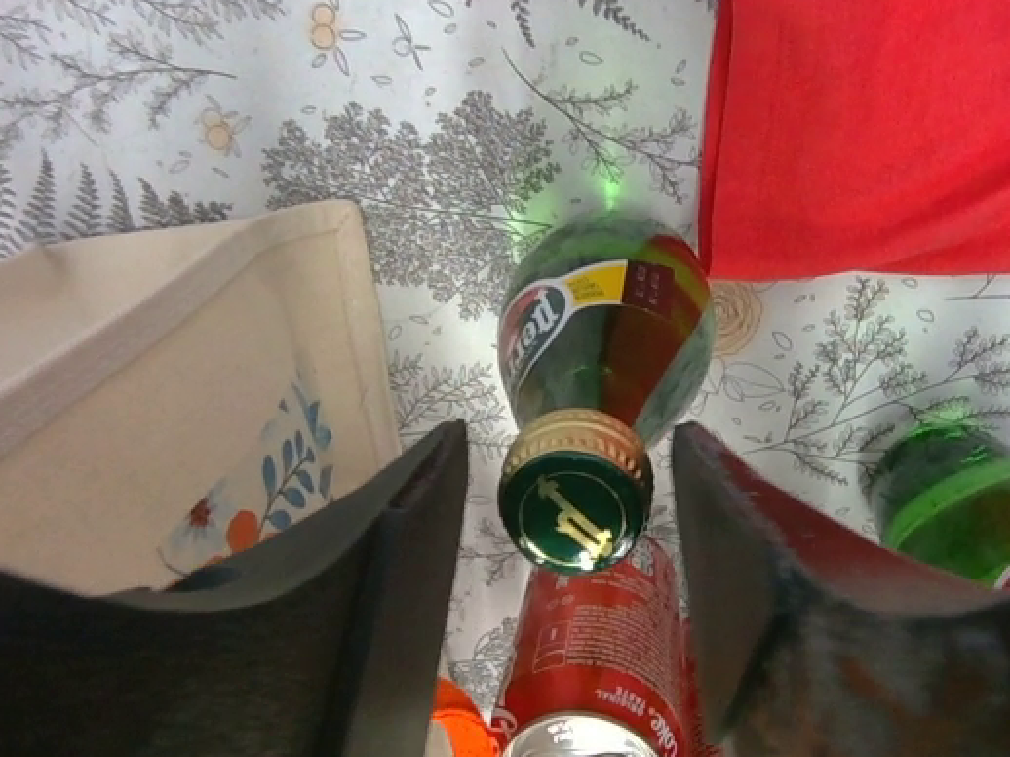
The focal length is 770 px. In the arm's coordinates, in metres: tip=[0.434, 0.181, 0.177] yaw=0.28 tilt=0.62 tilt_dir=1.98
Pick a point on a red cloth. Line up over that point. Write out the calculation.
Red cloth: pixel (948, 80)
Where the gripper would land: (568, 433)
Error right in the image ≈ 0.117 m
Error up in the image ≈ 0.075 m
Image right, in the arm's axes = (cos(yaw), sin(yaw)) = (cos(0.28), sin(0.28)) = (0.961, 0.276)
Image up, in the arm's axes = (-sin(yaw), cos(yaw)) = (-0.276, 0.961)
Move = error right * image right + error up * image up = 0.117 * (0.961, 0.276) + 0.075 * (-0.276, 0.961) = (0.092, 0.104) m
Target = tip + move = (0.434, 0.181) + (0.092, 0.104) = (0.526, 0.285) m
Length of the move = sqrt(0.092^2 + 0.104^2) = 0.139 m
Lined up to begin with (within 0.02 m)? 0.139 >= 0.02, so no
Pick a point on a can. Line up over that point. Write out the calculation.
Can: pixel (589, 709)
Where the gripper would land: (568, 433)
Error right in the image ≈ 0.000 m
Error up in the image ≈ -0.115 m
Image right, in the arm's axes = (cos(yaw), sin(yaw)) = (cos(0.28), sin(0.28)) = (0.961, 0.276)
Image up, in the arm's axes = (-sin(yaw), cos(yaw)) = (-0.276, 0.961)
Move = error right * image right + error up * image up = 0.000 * (0.961, 0.276) + (-0.115) * (-0.276, 0.961) = (0.032, -0.111) m
Target = tip + move = (0.434, 0.181) + (0.032, -0.111) = (0.466, 0.070) m
Length of the move = sqrt(0.032^2 + (-0.111)^2) = 0.116 m
Lined up to begin with (within 0.02 m)? 0.116 >= 0.02, so no
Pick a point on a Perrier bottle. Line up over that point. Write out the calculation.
Perrier bottle: pixel (607, 320)
Where the gripper would land: (568, 433)
Error right in the image ≈ 0.005 m
Error up in the image ≈ 0.011 m
Image right, in the arm's axes = (cos(yaw), sin(yaw)) = (cos(0.28), sin(0.28)) = (0.961, 0.276)
Image up, in the arm's axes = (-sin(yaw), cos(yaw)) = (-0.276, 0.961)
Move = error right * image right + error up * image up = 0.005 * (0.961, 0.276) + 0.011 * (-0.276, 0.961) = (0.002, 0.012) m
Target = tip + move = (0.434, 0.181) + (0.002, 0.012) = (0.436, 0.193) m
Length of the move = sqrt(0.002^2 + 0.012^2) = 0.012 m
Lined up to begin with (within 0.02 m)? 0.012 < 0.02, so yes
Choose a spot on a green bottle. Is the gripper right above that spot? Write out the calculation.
Green bottle: pixel (966, 506)
Where the gripper would land: (568, 433)
Error right in the image ≈ 0.121 m
Error up in the image ≈ -0.063 m
Image right, in the arm's axes = (cos(yaw), sin(yaw)) = (cos(0.28), sin(0.28)) = (0.961, 0.276)
Image up, in the arm's axes = (-sin(yaw), cos(yaw)) = (-0.276, 0.961)
Move = error right * image right + error up * image up = 0.121 * (0.961, 0.276) + (-0.063) * (-0.276, 0.961) = (0.134, -0.027) m
Target = tip + move = (0.434, 0.181) + (0.134, -0.027) = (0.568, 0.154) m
Length of the move = sqrt(0.134^2 + (-0.027)^2) = 0.137 m
Lined up (within 0.02 m)? 0.137 >= 0.02, so no
